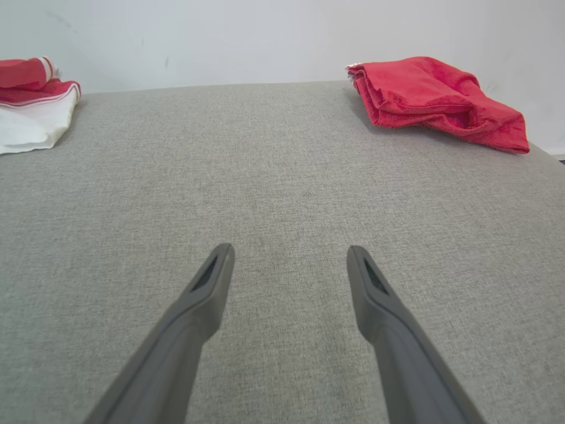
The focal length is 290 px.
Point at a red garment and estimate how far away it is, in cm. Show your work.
Pixel: (418, 92)
Edges: (353, 81), (522, 115)
Span in the image = sqrt((522 - 353)^2 + (115 - 81)^2) = 172 px
True span ≈ 16.1 cm
Distance = focal length * true span / span in the image = 290 * 16.1 / 172 = 27.1 cm
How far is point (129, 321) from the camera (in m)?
0.142
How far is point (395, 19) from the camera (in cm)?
55.3
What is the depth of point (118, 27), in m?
0.493
